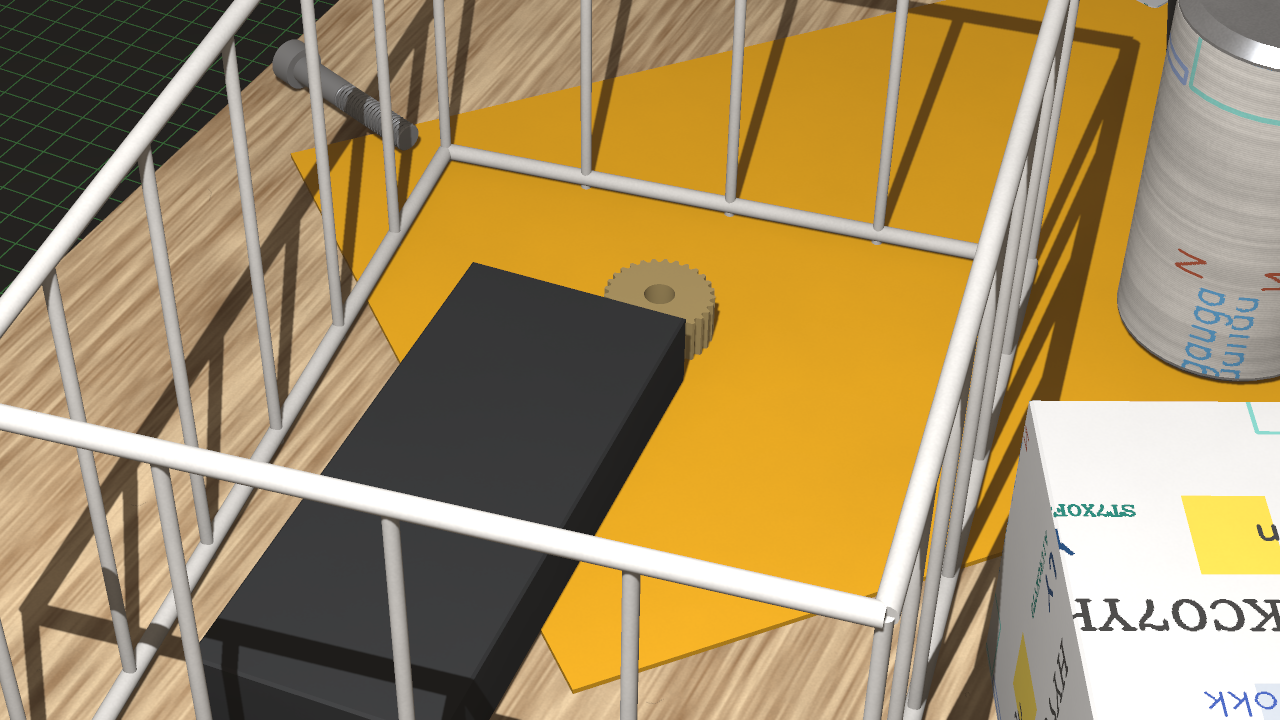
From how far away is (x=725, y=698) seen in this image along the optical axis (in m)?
0.606

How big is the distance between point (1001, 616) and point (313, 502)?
18.9 cm

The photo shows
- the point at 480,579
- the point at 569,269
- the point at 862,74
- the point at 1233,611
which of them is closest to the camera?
the point at 1233,611

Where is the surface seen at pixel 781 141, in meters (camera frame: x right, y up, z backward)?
(0.050, 0.077, -0.791)

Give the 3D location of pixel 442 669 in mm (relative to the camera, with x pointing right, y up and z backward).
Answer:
(-50, -79, -575)

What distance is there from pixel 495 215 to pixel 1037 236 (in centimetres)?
18.0

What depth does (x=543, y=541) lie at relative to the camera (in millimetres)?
442

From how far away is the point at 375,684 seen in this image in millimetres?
571

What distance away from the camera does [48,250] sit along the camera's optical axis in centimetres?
50.5

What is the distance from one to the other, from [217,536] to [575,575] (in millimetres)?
102

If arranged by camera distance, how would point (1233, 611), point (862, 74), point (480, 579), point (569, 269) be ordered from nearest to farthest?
1. point (1233, 611)
2. point (480, 579)
3. point (569, 269)
4. point (862, 74)

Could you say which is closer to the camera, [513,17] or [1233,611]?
[1233,611]

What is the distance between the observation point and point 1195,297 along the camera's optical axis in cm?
68.0

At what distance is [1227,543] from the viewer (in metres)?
0.522

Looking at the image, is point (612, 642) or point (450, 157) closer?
point (612, 642)

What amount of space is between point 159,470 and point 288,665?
4.96 inches

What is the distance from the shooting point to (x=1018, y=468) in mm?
572

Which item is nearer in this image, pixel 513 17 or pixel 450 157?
pixel 450 157

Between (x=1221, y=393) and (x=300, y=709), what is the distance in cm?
30.4

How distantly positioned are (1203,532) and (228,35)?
10.64 inches

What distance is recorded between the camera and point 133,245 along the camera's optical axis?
2.447 ft

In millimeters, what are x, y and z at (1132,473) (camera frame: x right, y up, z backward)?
(118, -27, -539)

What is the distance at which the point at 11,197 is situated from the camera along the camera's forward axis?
2.015 m
